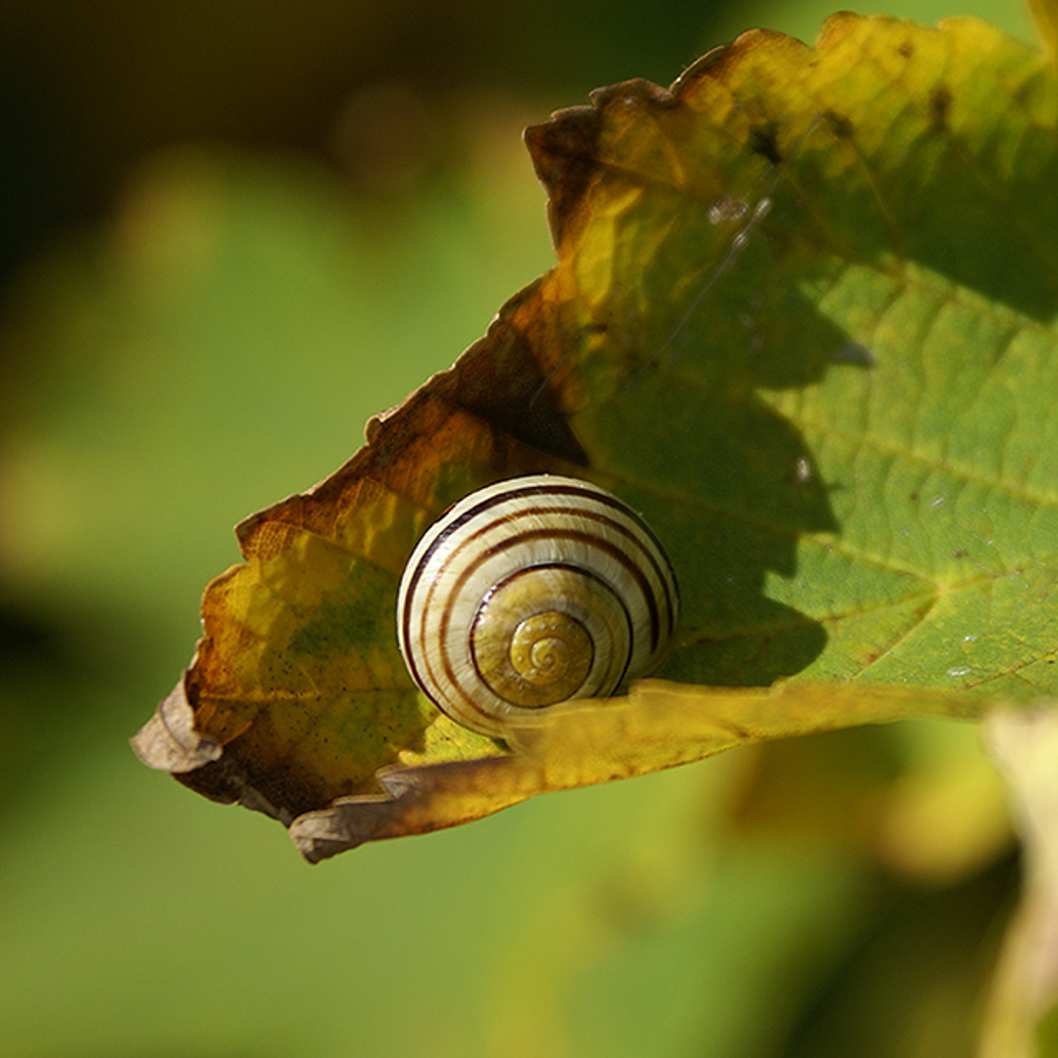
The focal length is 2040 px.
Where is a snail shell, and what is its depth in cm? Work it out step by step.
Pixel: (533, 601)
Edge pixels: (401, 648), (663, 552)
Size in the image = √((663 - 401)² + (648 - 552)²) = 279 px
Real size ≈ 2.0 cm
Depth = focal length · real size / size in the image = 2040 · 2.0 / 279 = 14.6 cm
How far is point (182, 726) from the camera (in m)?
0.137
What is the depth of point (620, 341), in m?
0.146
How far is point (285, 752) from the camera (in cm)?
13.7
